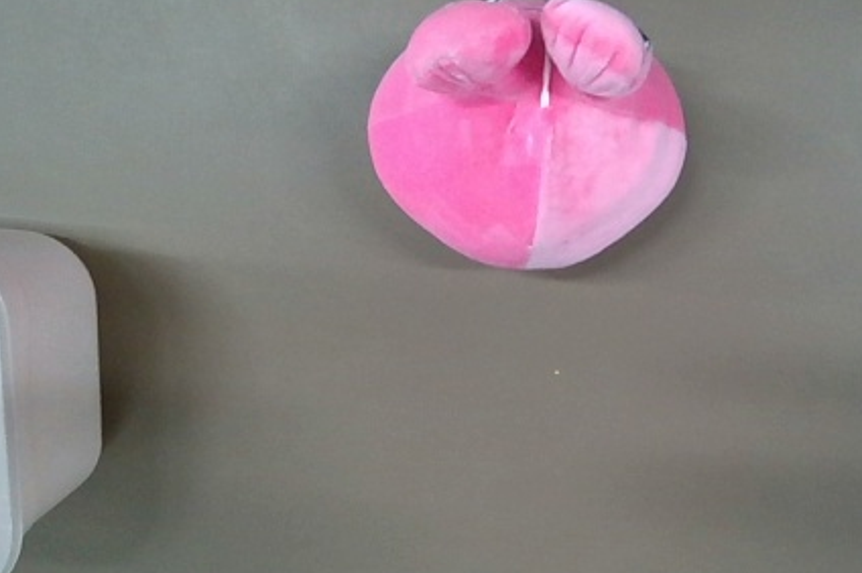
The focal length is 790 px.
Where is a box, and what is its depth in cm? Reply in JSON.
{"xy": [19, 437], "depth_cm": 44.1}
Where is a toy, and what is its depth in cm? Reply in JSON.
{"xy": [527, 159], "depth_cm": 40.0}
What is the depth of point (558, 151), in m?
0.399
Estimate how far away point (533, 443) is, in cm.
58.2
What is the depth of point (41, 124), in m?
0.542
